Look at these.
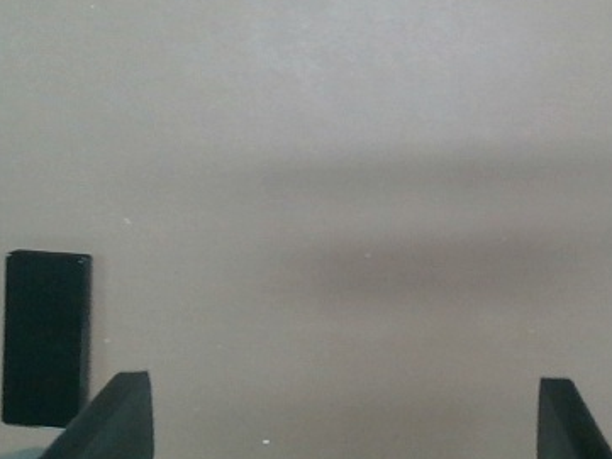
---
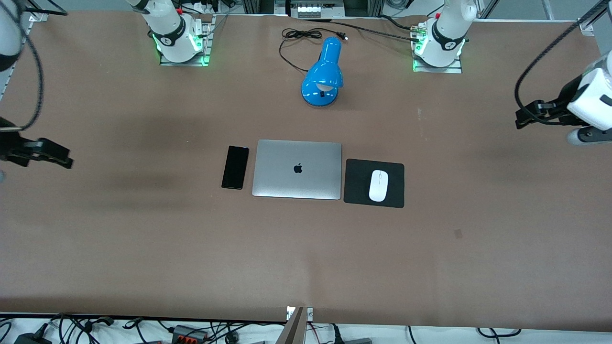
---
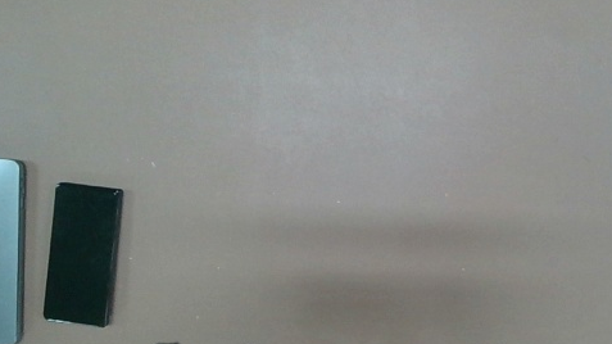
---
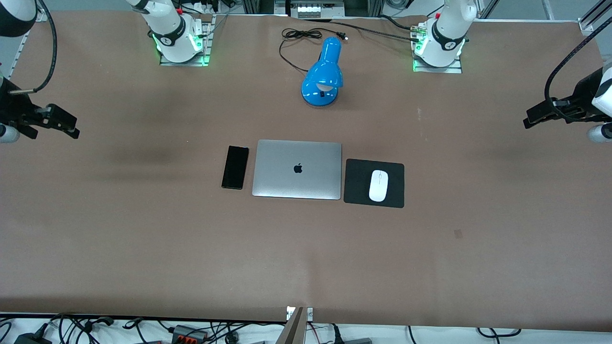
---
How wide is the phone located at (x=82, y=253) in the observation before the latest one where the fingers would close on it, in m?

0.074

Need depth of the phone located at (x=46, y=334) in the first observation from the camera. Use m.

0.570

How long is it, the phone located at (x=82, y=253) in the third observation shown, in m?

0.156

